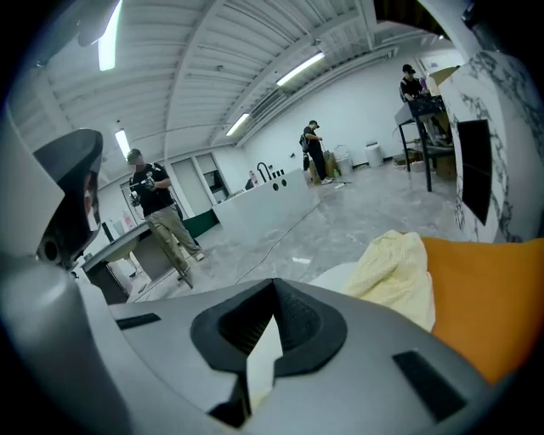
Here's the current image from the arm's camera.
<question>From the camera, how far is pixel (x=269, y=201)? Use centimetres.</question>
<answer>I'd say 162.1 cm.</answer>
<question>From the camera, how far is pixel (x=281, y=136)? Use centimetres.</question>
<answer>I'd say 407.0 cm.</answer>
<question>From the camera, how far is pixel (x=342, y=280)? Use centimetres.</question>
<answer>I'd say 33.7 cm.</answer>
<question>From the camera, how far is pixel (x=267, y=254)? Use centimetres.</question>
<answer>I'd say 112.2 cm.</answer>
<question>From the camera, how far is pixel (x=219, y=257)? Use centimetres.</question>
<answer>I'd say 145.2 cm.</answer>
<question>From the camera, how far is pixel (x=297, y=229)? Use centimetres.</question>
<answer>I'd say 133.5 cm.</answer>
